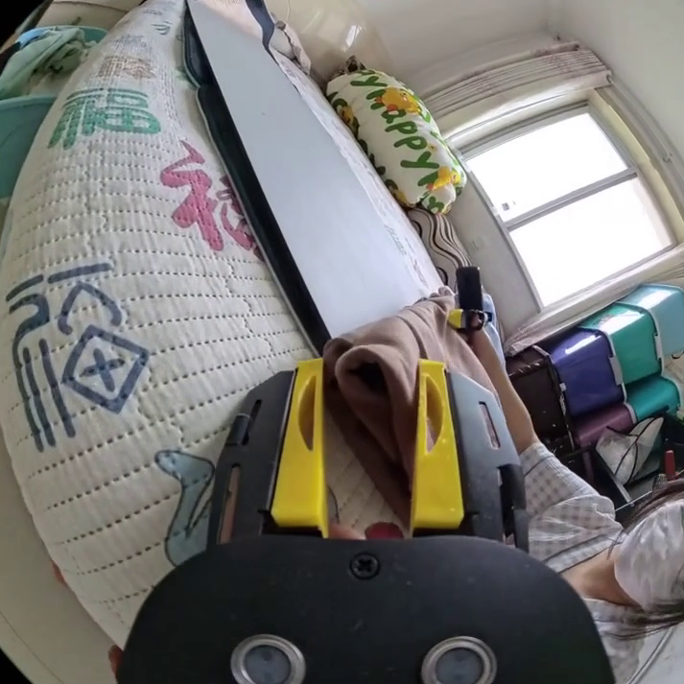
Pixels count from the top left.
> Need the farther of the surface at (412, 151) and the surface at (258, 327) from the camera.
surface at (412, 151)
> How far is the surface at (247, 137) from me, looking through this camera? Report lengths in m. Digits only.
0.23
> Please compute the straight-line distance between the surface at (244, 192) and the surface at (488, 273). Report lengths in m. Digits only.
1.97
> How much farther from the camera is the surface at (414, 119) than the surface at (244, 192)? Report lengths in m. Digits only.
1.05
